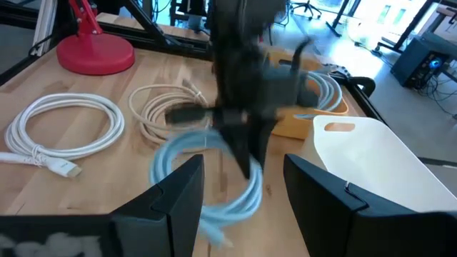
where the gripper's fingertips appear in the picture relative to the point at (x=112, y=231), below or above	Above.
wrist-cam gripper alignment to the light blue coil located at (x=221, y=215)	Left: 0.016m, down: 0.094m.
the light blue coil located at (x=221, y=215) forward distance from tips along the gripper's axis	0.074m.
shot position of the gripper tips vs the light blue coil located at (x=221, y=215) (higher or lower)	Higher.
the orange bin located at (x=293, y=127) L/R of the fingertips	Right.
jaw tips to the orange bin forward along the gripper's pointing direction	0.292m.
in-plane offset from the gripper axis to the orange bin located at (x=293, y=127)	Right: 0.105m, down: 0.090m.
